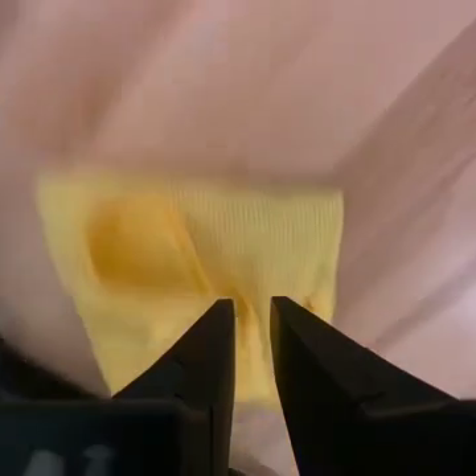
the yellow cloth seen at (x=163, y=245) depth (from camera) (mm) = 194
lateral correction for the yellow cloth (mm; positive means right) = -32
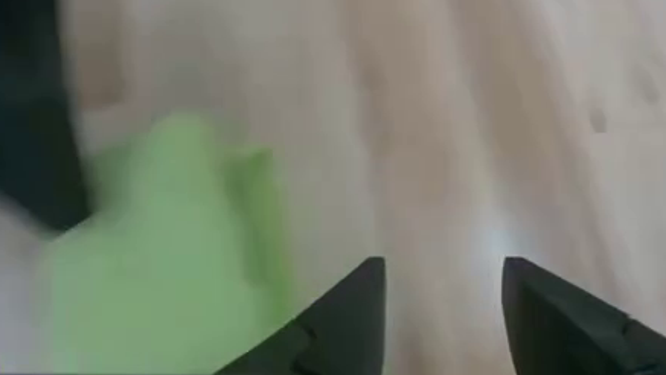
the lime green towel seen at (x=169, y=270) depth (from camera) (mm) = 172
lateral correction for the lime green towel (mm; use signs: + is right) = -90
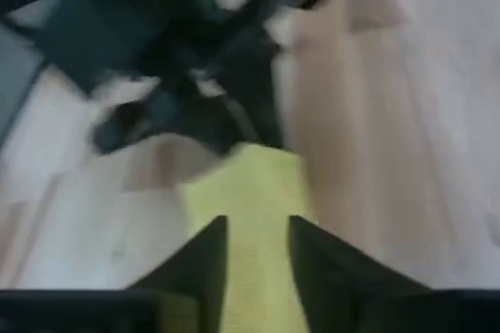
the yellow towel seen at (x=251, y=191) depth (from camera) (mm) = 167
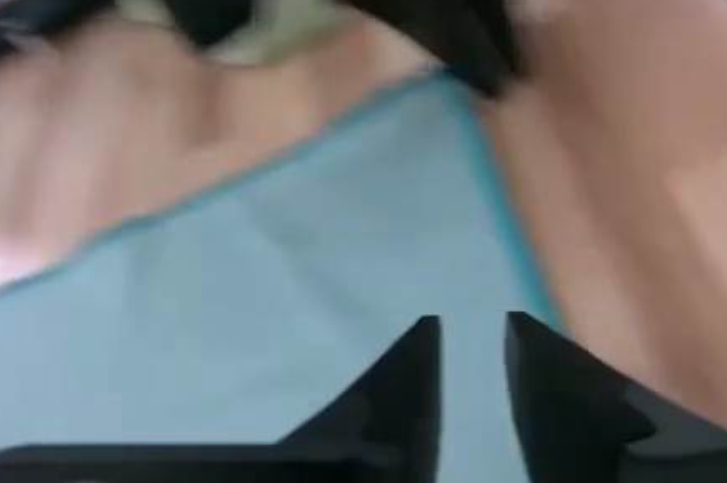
the blue cloth seen at (x=212, y=320) depth (from camera) (mm) = 223
